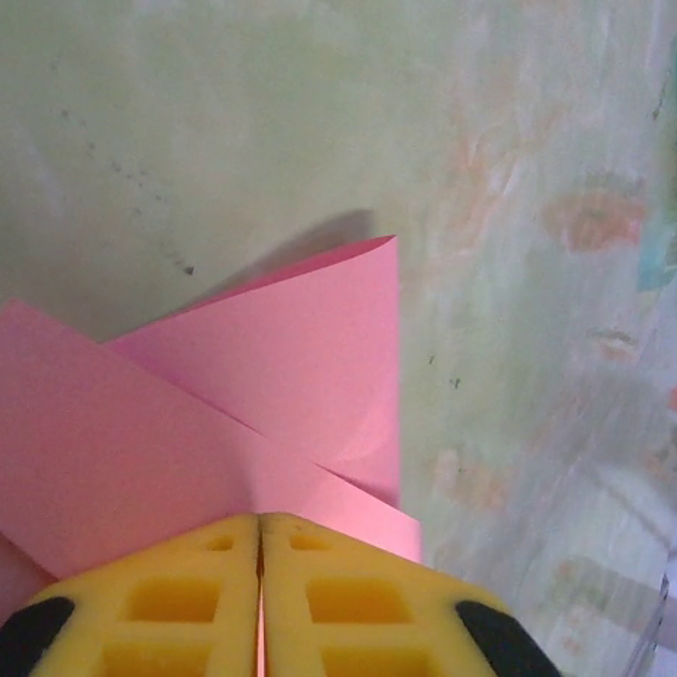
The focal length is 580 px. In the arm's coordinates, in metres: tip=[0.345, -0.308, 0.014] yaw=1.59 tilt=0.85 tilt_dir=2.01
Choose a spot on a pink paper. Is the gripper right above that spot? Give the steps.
Pink paper: at (153, 415)
Spot straight below the gripper: (260, 504)
Error right in the picture ≈ -0.022 m
Error up in the picture ≈ 0.020 m
Picture right, in the arm's axes = (cos(yaw), sin(yaw)) = (cos(1.59), sin(1.59)) = (-0.019, 1.000)
Picture up, in the arm's axes = (-sin(yaw), cos(yaw)) = (-1.000, -0.019)
Move = error right * picture right + error up * picture up = -0.022 * (-0.019, 1.000) + 0.020 * (-1.000, -0.019) = (-0.020, -0.022) m
Goal = tip + move = (0.345, -0.308) + (-0.020, -0.022) = (0.325, -0.330) m
Distance to move = sqrt((-0.020)^2 + (-0.022)^2) = 0.030 m
Lined up (within 0.02 m)? 0.030 >= 0.02, so no
